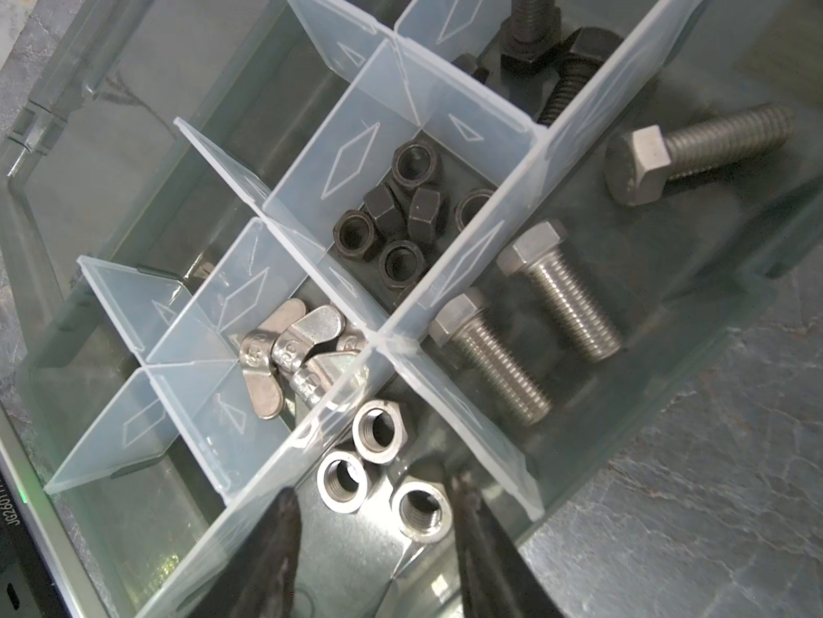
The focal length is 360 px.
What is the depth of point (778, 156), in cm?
12.3
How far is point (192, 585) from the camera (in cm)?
6.3
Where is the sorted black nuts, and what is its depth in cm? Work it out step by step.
Location: (395, 219)
Endpoints: (373, 189), (398, 232)
Size in pixels = sqrt((398 - 373)^2 + (232 - 189)^2) = 50 px
True size: about 2.0 cm
Depth = focal length * true size / size in pixels = 360 * 2.0 / 50 = 14.4 cm
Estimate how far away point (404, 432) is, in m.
0.145
